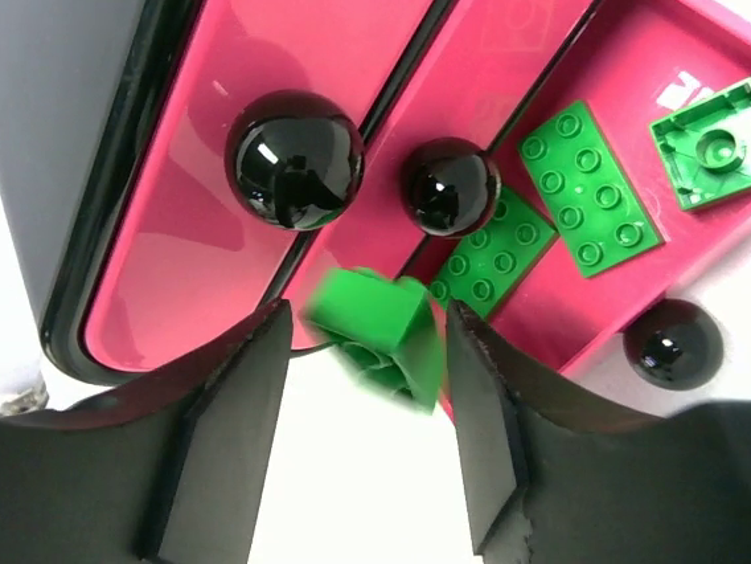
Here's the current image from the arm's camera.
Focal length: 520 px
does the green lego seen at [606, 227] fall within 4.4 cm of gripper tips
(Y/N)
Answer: N.
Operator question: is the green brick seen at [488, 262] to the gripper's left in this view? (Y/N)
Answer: N.
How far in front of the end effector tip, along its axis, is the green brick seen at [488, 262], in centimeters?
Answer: Approx. 5.9 cm.
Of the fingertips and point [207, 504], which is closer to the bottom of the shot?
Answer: Point [207, 504].
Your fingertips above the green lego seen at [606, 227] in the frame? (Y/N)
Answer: N.
